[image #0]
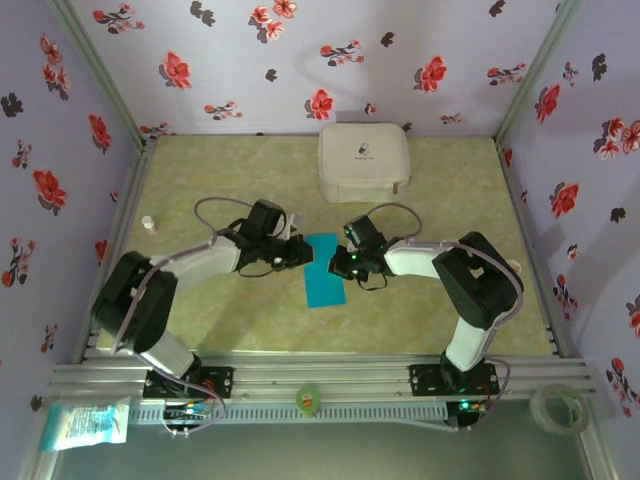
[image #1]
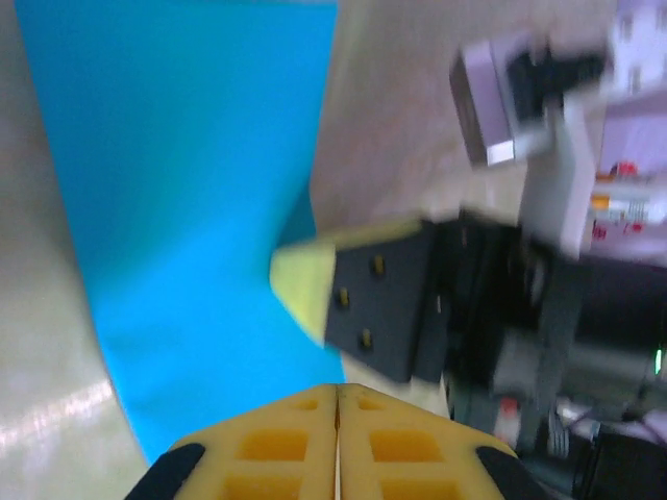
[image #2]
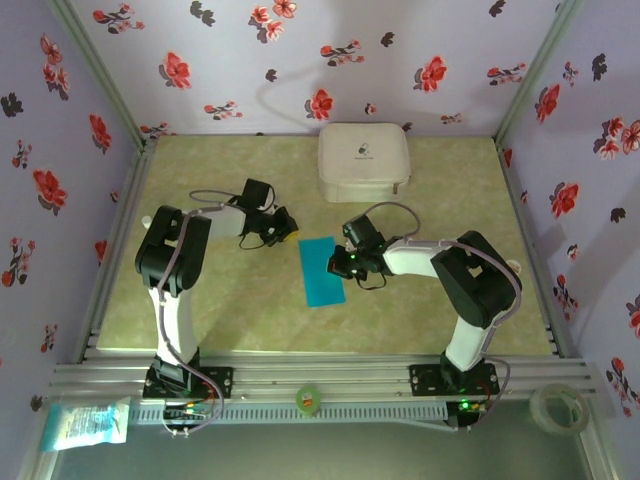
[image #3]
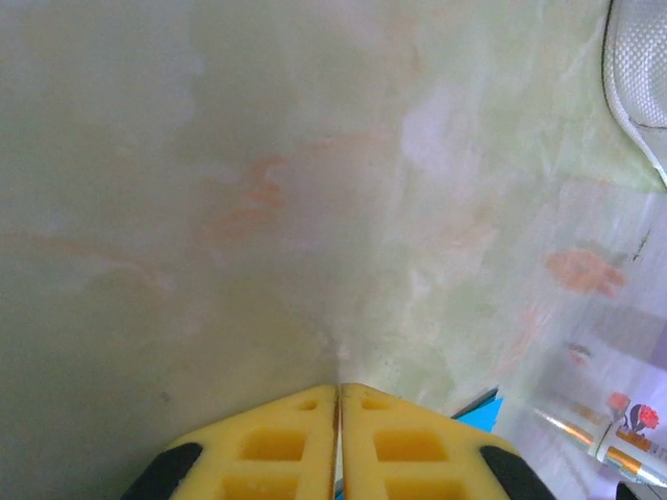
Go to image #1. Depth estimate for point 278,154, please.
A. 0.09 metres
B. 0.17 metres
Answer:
B.
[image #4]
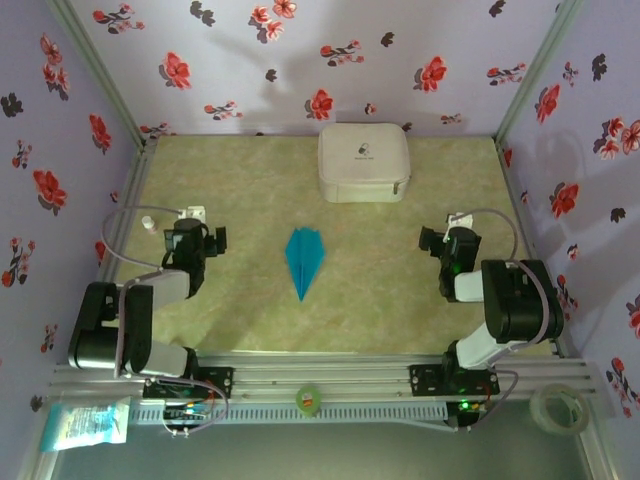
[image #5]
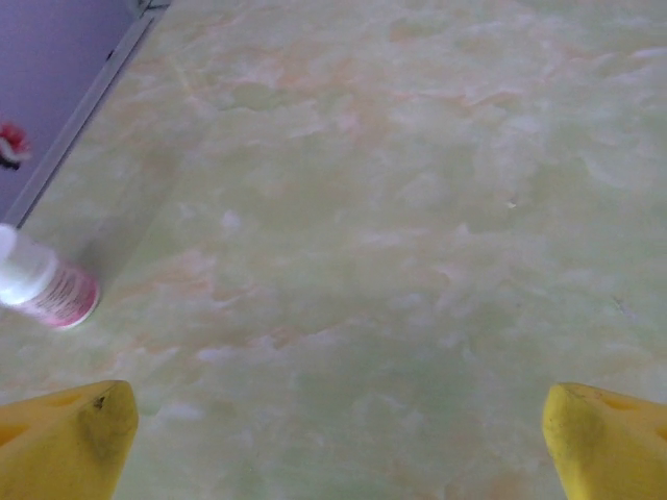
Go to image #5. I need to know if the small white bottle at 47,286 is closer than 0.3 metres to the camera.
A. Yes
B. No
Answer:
A.
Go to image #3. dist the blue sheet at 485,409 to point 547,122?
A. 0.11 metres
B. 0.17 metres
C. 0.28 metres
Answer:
A.
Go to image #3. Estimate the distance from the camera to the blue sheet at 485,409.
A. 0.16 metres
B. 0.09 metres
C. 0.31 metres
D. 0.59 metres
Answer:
A.
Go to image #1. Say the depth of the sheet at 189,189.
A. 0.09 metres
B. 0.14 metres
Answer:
B.
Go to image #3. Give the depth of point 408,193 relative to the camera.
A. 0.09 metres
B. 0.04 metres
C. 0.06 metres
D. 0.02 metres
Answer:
A.
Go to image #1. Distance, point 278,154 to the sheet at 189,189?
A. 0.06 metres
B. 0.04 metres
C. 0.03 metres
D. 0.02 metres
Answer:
B.
